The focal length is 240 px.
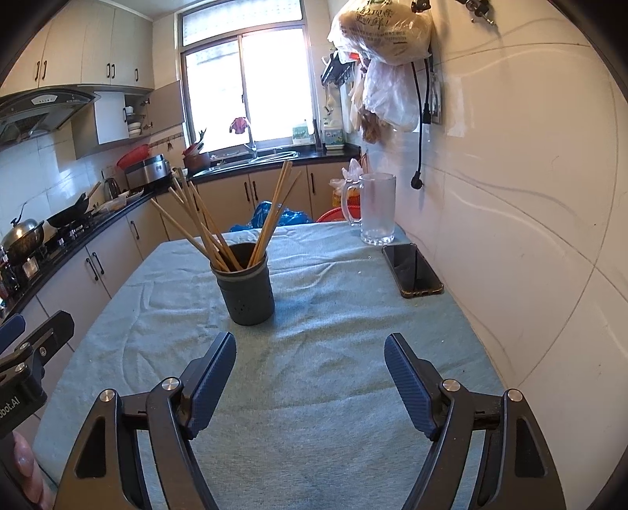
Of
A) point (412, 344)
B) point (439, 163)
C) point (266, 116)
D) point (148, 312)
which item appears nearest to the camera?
point (412, 344)

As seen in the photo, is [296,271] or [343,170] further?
[343,170]

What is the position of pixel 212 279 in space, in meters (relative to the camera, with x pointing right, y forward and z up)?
(-0.198, 0.462, -0.018)

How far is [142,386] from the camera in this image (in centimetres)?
25.0

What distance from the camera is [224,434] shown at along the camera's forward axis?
0.676 ft

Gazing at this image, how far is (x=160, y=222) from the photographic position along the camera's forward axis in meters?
1.493

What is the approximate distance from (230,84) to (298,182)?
1.227 meters

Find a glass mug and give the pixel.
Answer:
(374,209)

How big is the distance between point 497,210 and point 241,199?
143.2 cm

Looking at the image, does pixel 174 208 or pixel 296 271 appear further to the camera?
pixel 174 208

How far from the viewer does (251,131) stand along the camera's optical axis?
5.441 feet

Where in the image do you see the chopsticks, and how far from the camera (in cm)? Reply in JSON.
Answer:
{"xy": [203, 234], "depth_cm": 31.3}

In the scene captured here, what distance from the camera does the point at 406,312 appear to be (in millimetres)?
344

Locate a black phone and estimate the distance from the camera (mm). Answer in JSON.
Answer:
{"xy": [412, 270], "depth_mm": 416}

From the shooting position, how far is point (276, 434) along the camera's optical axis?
20.8 centimetres

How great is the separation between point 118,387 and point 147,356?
7.5cm

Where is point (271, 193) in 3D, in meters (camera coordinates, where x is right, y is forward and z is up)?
(-0.242, 1.471, 0.497)

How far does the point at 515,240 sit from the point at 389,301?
264mm

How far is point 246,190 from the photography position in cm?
145.4

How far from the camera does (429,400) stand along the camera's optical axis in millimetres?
67
